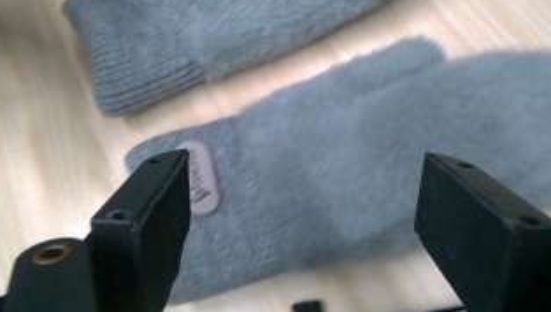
What depth does the camera see the spot at pixel [121, 239] at in millimeters? Answer: 66
In this image, which is closer: the spot at pixel [295, 309] or the spot at pixel [264, 62]? Answer: spot at pixel [295, 309]
The spot at pixel [64, 204] — depth in millimeters? Answer: 212
Estimate how far from the lens the spot at pixel [314, 305] is. Answer in millimeters. Answer: 178
Is the spot at pixel [525, 58] in excess of 90 millimetres from the lens? (yes/no) Answer: yes
Estimate how far the spot at pixel [295, 309] lies from the spot at pixel [536, 90] in the physical scene. Answer in millimeters. Answer: 145
Estimate the real-world distance between the spot at pixel [64, 204] and the spot at pixel [314, 305]. Answer in millimeters. Answer: 148
the depth at the spot at pixel [536, 90] in millimeters? Answer: 168
